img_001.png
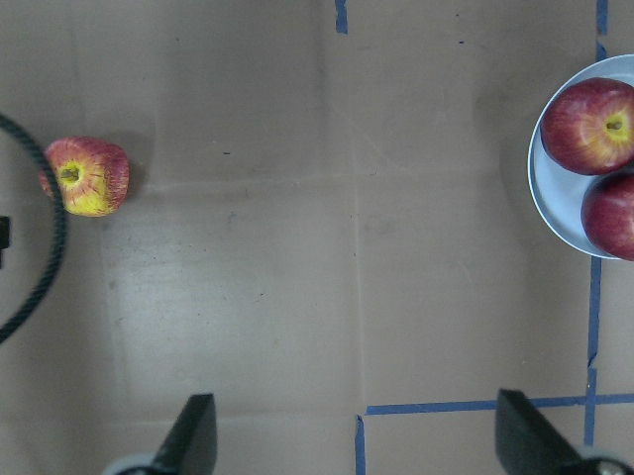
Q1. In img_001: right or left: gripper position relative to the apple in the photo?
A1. right

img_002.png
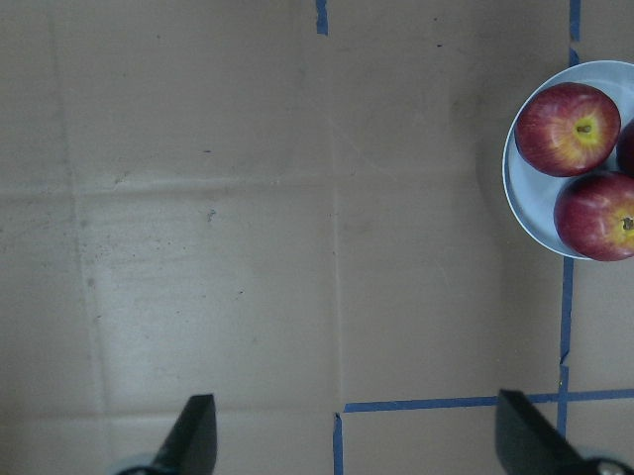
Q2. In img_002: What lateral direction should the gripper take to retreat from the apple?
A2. left

